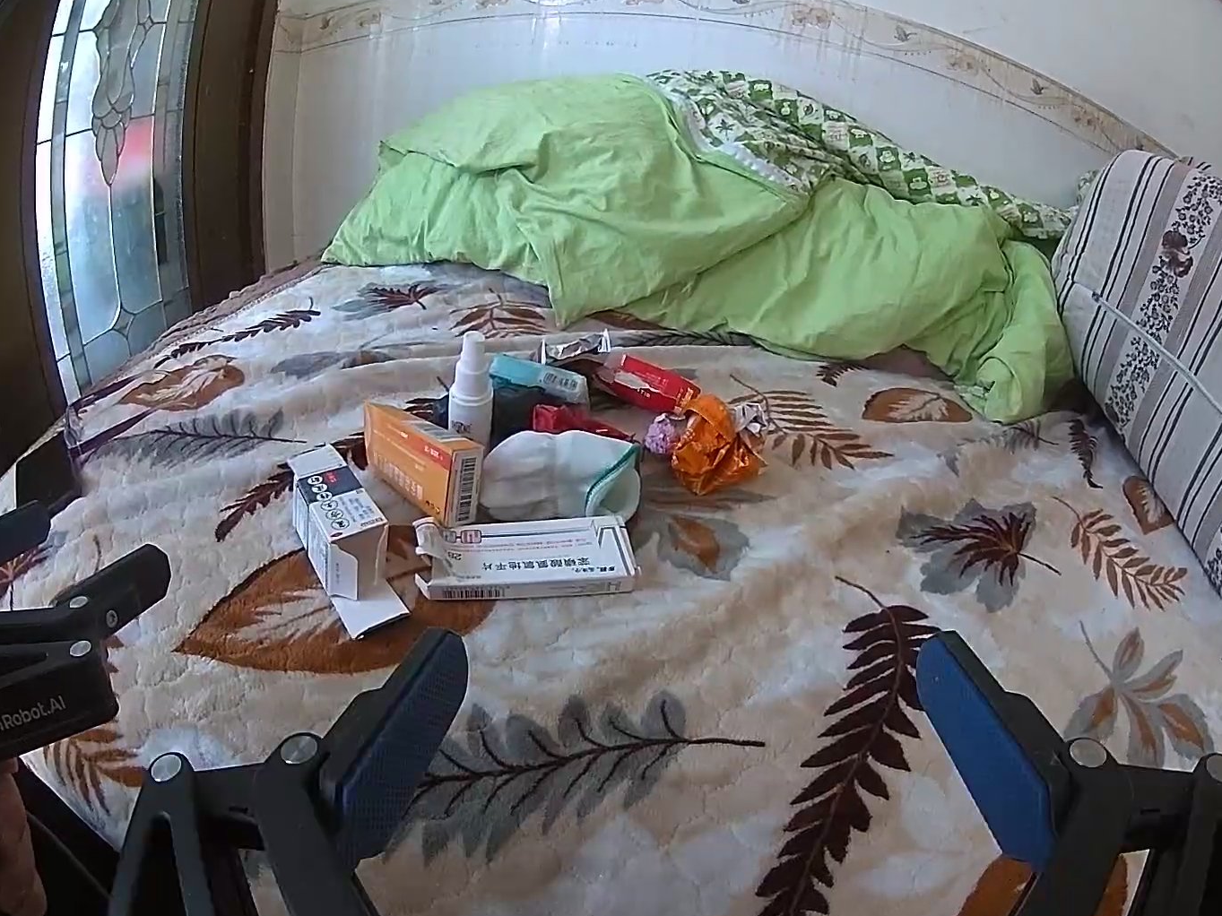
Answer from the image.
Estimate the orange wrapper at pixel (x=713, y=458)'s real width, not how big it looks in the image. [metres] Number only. 0.051
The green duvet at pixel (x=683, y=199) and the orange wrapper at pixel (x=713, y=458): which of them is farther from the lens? green duvet
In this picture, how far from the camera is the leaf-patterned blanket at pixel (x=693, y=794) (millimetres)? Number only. 193
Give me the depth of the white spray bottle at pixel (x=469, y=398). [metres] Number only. 0.327
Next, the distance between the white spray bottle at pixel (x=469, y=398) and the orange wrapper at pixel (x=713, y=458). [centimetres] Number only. 16.4
